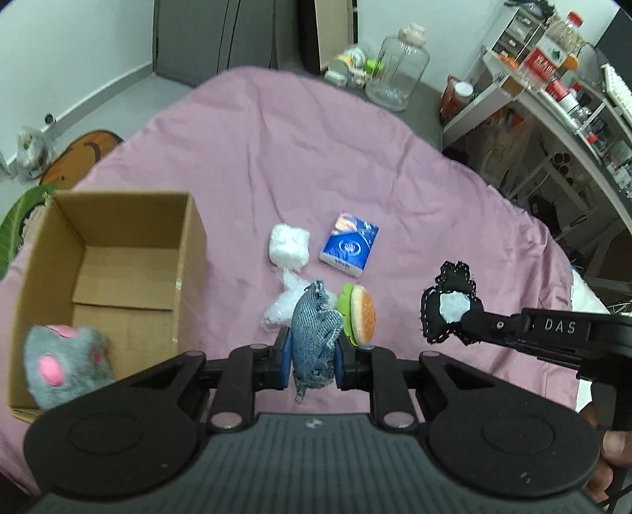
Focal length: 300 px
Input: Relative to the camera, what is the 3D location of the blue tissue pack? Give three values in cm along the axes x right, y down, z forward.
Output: (4.2, -2.3, 33.3)
